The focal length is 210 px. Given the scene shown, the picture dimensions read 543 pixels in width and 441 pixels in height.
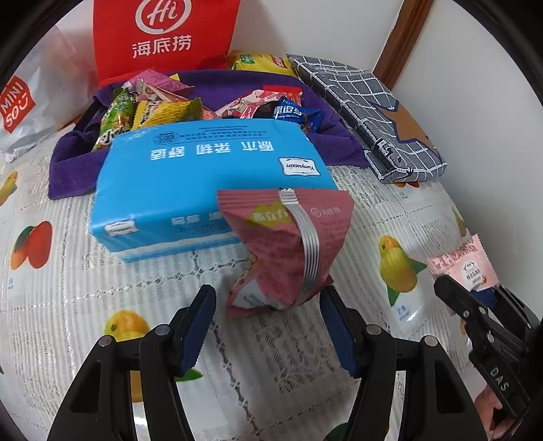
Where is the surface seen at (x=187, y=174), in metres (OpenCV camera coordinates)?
(-0.044, -0.033, 0.105)

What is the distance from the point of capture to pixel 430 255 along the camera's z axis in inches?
7.84

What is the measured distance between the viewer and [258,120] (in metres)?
0.143

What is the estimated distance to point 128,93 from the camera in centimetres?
14.1

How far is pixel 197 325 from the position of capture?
0.085m

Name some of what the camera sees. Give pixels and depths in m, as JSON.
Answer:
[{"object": "purple cloth", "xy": [339, 142], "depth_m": 0.204}]

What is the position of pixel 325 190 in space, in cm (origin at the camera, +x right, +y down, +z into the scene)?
(3.3, -2.6, 11.5)

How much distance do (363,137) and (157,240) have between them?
0.276 m

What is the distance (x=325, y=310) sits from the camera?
0.343 feet

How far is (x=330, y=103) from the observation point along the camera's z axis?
0.266 metres

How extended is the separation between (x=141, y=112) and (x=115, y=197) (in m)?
0.130

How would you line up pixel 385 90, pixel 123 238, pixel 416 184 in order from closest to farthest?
pixel 123 238 < pixel 416 184 < pixel 385 90

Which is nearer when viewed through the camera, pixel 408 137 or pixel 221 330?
pixel 221 330

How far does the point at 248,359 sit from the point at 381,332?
0.280 ft

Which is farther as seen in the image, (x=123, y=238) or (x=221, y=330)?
(x=221, y=330)

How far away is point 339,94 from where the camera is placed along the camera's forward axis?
0.803 feet

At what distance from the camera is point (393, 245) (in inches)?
7.63

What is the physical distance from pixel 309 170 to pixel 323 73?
360 mm
